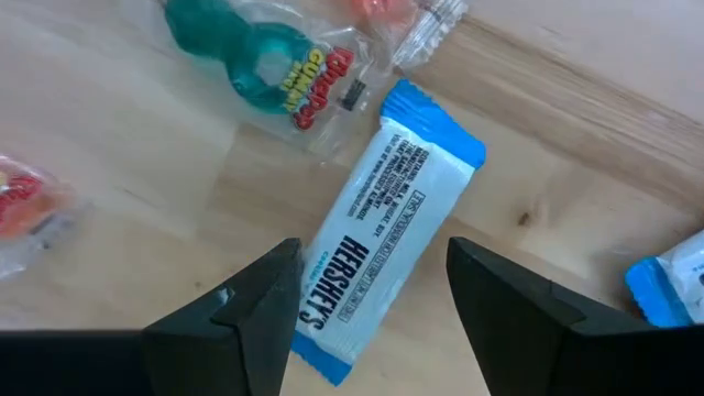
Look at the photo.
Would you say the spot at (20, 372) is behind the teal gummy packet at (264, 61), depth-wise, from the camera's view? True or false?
false
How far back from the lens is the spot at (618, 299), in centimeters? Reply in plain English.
Measured from the camera, the spot at (618, 299) is 12.0 cm away.
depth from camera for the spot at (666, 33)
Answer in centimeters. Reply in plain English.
From the viewpoint of this photo, the spot at (666, 33) is 10.4 cm away.
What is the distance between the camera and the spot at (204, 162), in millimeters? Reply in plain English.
Measured from the camera, the spot at (204, 162) is 112 mm away.
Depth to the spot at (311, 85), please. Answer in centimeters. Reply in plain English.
Along the camera's viewing axis, the spot at (311, 85) is 10.6 cm out.
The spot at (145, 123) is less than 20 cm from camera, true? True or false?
true
